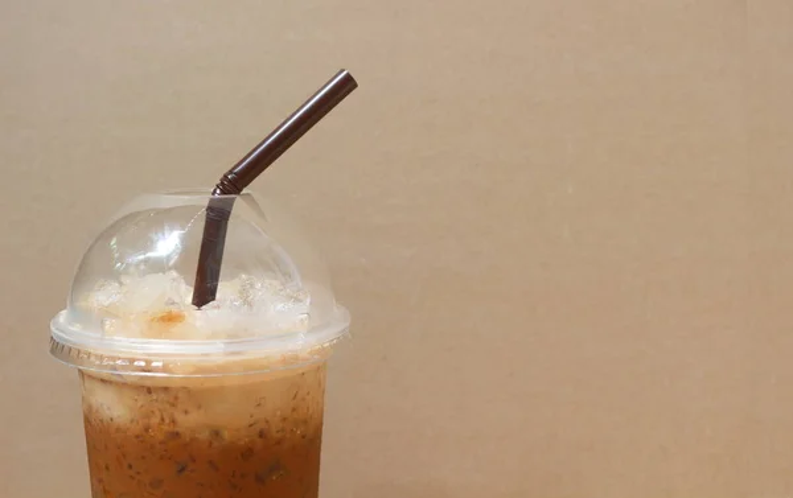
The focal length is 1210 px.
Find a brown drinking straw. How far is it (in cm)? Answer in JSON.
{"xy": [249, 175], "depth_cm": 41.8}
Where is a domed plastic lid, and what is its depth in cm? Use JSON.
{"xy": [161, 282], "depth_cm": 40.8}
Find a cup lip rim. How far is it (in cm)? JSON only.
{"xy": [204, 345], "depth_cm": 38.6}
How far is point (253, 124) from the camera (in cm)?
50.9
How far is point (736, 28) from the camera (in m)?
0.510
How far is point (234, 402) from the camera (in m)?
0.391
